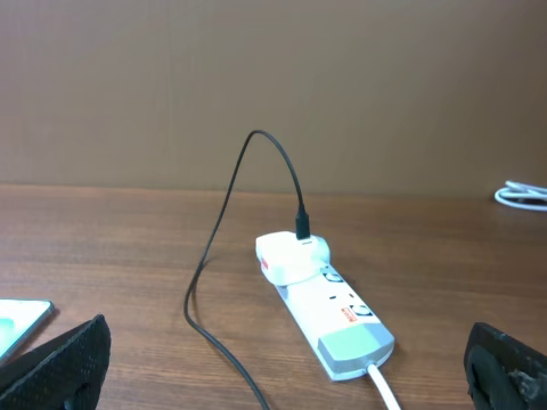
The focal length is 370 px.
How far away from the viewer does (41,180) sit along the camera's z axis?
2.291ft

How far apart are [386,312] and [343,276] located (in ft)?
0.237

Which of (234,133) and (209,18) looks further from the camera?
(234,133)

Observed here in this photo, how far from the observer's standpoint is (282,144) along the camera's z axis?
0.621 metres

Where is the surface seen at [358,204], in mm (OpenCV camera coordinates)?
(141, -1, 606)

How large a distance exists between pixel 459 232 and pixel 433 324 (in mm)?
212

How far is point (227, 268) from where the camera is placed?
449 mm

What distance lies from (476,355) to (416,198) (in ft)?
1.890

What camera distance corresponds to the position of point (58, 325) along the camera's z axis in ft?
1.200

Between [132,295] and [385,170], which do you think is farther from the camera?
[385,170]

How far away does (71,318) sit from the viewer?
37.4cm

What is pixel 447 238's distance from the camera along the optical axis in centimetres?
50.4

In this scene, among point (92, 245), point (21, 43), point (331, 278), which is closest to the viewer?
point (331, 278)

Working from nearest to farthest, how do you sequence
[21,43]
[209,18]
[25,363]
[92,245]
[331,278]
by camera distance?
1. [25,363]
2. [331,278]
3. [92,245]
4. [209,18]
5. [21,43]

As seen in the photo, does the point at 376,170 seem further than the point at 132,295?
Yes

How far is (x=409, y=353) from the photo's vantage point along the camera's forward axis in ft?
1.067

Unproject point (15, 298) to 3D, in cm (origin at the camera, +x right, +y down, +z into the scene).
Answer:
(-27.5, 10.1, 40.3)

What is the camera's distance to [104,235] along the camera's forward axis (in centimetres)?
52.5

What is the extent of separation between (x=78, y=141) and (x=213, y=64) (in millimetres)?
282

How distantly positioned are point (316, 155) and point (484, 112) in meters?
0.274

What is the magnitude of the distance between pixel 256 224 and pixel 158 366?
0.866ft

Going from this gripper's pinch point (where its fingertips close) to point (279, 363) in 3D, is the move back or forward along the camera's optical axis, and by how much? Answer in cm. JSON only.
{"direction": "forward", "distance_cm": 22.4}

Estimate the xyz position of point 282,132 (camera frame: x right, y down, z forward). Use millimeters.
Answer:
(15, -120, 613)

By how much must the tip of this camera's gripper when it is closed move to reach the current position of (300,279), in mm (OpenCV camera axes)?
(24, 40, 277)

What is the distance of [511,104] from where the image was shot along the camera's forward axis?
554 mm

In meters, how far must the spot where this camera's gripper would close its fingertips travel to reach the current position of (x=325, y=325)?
0.245

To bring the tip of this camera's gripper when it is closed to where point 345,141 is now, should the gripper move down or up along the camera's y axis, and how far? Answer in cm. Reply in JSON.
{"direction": "up", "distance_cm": 13.9}
